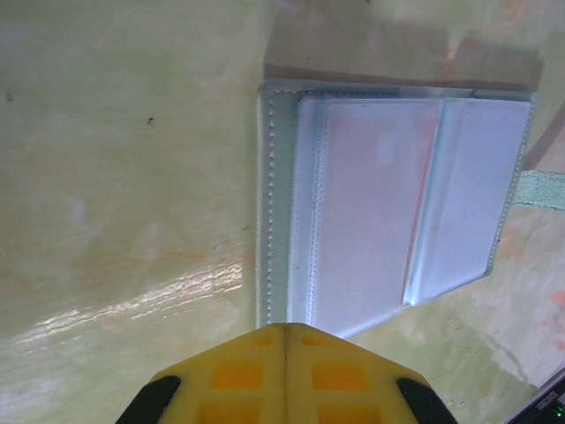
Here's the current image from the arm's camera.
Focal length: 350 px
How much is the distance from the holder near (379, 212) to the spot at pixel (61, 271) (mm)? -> About 104 millimeters.
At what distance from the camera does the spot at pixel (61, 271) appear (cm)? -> About 8.8 centimeters.
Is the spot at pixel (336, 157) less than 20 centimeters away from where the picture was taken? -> Yes.
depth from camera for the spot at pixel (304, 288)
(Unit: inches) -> About 4.9 inches.
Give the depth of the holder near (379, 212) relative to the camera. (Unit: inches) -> About 5.2 inches.
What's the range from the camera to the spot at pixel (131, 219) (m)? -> About 0.094 meters.
